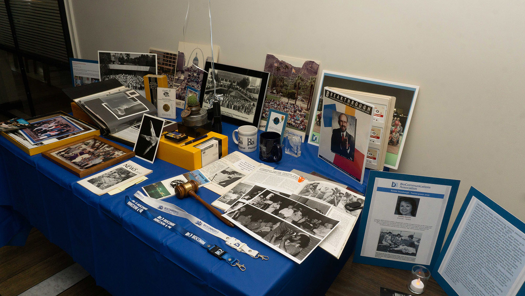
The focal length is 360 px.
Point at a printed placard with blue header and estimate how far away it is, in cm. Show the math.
Pixel: (404, 219)
Edge pixels: (366, 263), (440, 178)
Size in pixels = √((440 - 366)² + (263 - 178)²) = 113 px
Physical size ≈ 32.2 cm
Depth = focal length × physical size / size in pixels = 360 × 32.2 / 113 = 102.6 cm
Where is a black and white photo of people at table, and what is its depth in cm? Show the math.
Pixel: (275, 232)
Edge pixels: (231, 211), (311, 251)
Size in pixels = √((311 - 231)² + (251 - 211)²) = 89 px
Physical size ≈ 25.1 cm
Depth = focal length × physical size / size in pixels = 360 × 25.1 / 89 = 101.5 cm
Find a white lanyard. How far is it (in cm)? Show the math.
Pixel: (199, 224)
Edge pixels: (136, 192), (267, 259)
Size in pixels = √((267 - 136)² + (259 - 192)²) = 147 px
Physical size ≈ 43.3 cm
Depth = focal length × physical size / size in pixels = 360 × 43.3 / 147 = 106.0 cm
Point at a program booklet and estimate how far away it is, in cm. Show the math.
Pixel: (345, 132)
Edge pixels: (341, 92), (349, 176)
Size in pixels = √((349 - 341)² + (176 - 92)²) = 84 px
Physical size ≈ 30.4 cm
Depth = focal length × physical size / size in pixels = 360 × 30.4 / 84 = 130.3 cm
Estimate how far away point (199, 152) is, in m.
1.341
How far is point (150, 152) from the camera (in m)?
1.423
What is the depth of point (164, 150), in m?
1.416
